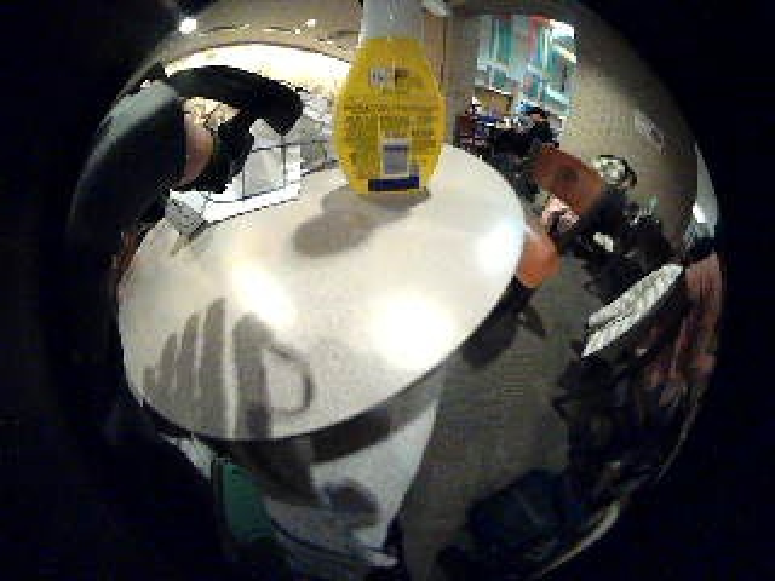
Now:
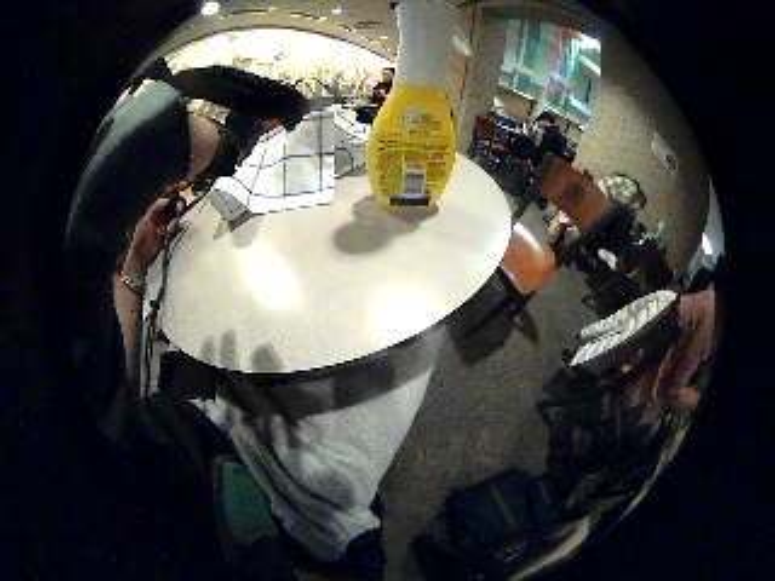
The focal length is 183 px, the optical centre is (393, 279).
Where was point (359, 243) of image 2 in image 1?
[336, 239]
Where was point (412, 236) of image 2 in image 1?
[401, 225]
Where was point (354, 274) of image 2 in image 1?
[324, 279]
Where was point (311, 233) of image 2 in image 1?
[273, 233]
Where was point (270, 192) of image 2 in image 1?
[228, 196]
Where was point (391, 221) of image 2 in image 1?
[372, 211]
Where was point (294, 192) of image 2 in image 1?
[254, 193]
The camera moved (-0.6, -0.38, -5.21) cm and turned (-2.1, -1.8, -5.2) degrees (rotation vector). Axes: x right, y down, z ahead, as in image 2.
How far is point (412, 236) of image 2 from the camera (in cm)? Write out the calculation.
Match in image 1: (401, 225)
Lens distortion: small
With the camera's turn undone = (401, 225) rotated by (2.1, 1.8, 5.2) degrees = (412, 219)
Disparity in y = 219 - 236 = -17 px
Pixels from centre = 219 - 279 = -60 px
Depth = (focal length * move down - pixels from centre * move ahead) / disparity = (183 * (-0.38) - (-60) * (-5.21)) / (-17) = (-69.54 - 312.6) / (-17) = -382.14 / (-17) = 22.5 cm
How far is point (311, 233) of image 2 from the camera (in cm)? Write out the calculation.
Match in image 1: (273, 233)
Lens distortion: too large to triangulate
Depth by eye ≈ 20.5 cm
